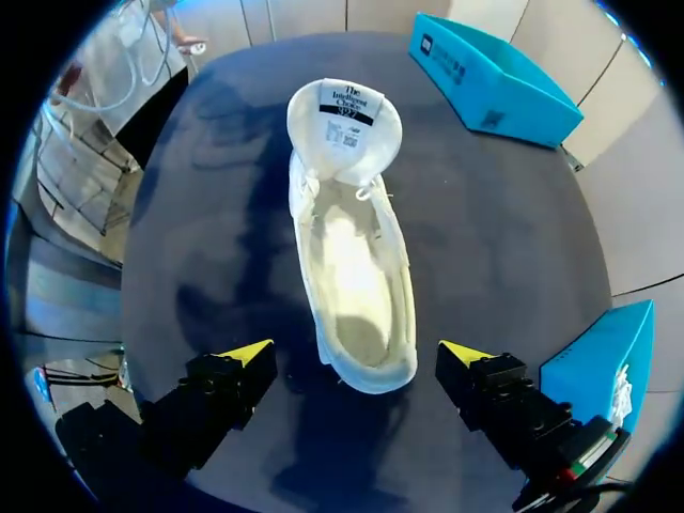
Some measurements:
From where the picture was taken, pixel column 491, row 372 is about 64 mm away.
The depth at pixel column 539, row 218 is 280 mm.
Of pixel column 363, row 166 and pixel column 191, row 183, the camera is closer to pixel column 363, row 166.
The camera is separated from pixel column 506, row 235 by 268 mm.
The depth at pixel column 507, row 97 is 226 mm.
Pixel column 469, row 251 has a depth from the camera of 258 mm.
Pixel column 191, row 183 and pixel column 506, row 235 are 480 mm apart.
Pixel column 491, row 372 and pixel column 469, row 251 sit about 222 mm from each other.
